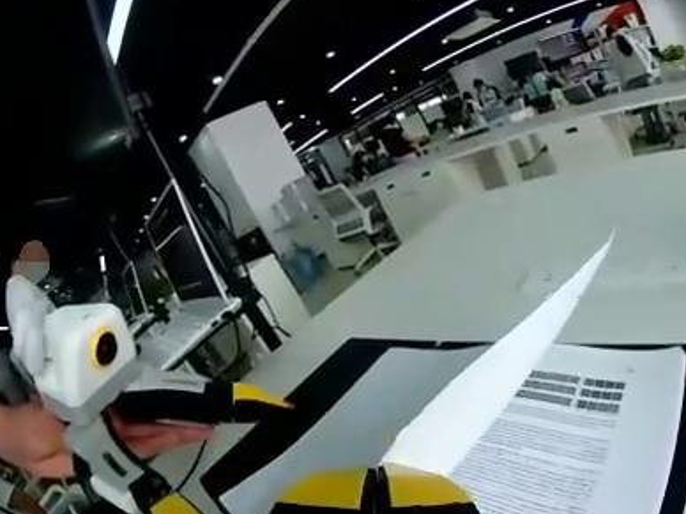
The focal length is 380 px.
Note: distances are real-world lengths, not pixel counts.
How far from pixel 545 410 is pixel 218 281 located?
538mm

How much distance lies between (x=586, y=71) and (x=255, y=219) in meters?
4.57

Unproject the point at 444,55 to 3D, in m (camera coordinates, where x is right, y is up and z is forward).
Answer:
(1.597, 3.405, 5.412)

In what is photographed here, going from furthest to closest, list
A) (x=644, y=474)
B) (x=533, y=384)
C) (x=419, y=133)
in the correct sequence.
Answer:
(x=419, y=133) > (x=533, y=384) > (x=644, y=474)

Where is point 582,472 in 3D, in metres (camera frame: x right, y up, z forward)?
(0.155, -0.136, 0.175)

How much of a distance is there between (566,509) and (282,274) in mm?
2064

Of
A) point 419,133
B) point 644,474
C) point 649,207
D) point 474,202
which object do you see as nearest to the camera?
point 644,474

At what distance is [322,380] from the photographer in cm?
50.5

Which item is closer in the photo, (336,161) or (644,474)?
(644,474)

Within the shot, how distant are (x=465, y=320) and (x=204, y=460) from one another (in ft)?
1.36

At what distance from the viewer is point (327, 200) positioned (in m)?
3.63

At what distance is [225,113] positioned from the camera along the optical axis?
15.799 ft

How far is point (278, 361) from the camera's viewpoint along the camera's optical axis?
25.95 inches

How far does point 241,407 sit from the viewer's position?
0.832 feet

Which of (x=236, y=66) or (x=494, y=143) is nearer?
(x=494, y=143)

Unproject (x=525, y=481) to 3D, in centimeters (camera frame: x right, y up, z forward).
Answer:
(12.2, -14.8, 19.5)

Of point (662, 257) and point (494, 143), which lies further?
point (494, 143)

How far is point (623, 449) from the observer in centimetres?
17.0

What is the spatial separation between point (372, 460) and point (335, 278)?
358.6cm

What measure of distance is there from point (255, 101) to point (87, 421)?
5.50m

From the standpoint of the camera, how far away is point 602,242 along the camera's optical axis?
0.45 metres

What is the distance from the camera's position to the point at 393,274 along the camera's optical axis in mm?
780

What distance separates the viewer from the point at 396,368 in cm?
43.4
